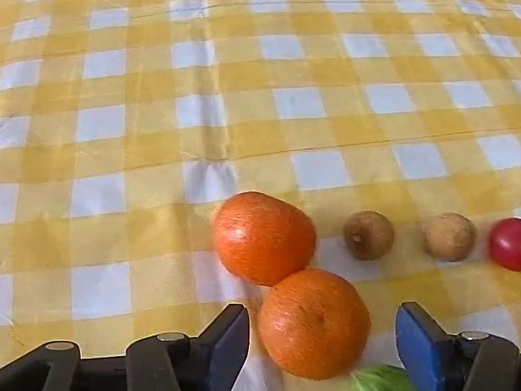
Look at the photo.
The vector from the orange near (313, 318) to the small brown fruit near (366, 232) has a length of 65 millimetres.
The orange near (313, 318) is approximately 46 millimetres in width.
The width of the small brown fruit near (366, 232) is 25 millimetres.
